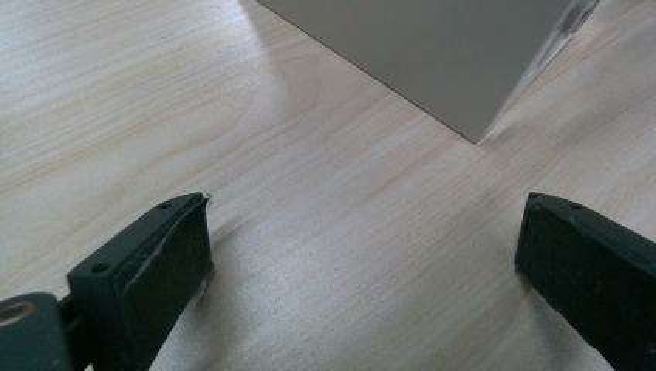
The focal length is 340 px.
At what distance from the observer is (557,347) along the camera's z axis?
0.294 feet

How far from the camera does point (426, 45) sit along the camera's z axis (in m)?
0.105

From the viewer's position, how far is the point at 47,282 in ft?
0.319

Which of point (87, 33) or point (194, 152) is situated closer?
point (194, 152)

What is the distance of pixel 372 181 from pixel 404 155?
0.016 meters

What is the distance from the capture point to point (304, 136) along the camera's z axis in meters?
0.121

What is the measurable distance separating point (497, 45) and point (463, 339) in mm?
80

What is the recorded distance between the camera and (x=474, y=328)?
3.62 inches

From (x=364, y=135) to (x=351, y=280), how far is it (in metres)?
0.052

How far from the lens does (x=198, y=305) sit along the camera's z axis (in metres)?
0.095

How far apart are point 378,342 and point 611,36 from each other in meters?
0.164

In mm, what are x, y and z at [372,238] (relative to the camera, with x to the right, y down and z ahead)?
(13, 16, 104)

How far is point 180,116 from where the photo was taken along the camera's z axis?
4.92 inches

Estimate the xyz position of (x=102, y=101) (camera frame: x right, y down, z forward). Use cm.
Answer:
(-8.7, -3.3, 12.8)

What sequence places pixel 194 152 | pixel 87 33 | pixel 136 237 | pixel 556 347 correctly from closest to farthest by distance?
pixel 136 237
pixel 556 347
pixel 194 152
pixel 87 33

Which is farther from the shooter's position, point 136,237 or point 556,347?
point 556,347

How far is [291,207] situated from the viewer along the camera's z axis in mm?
108
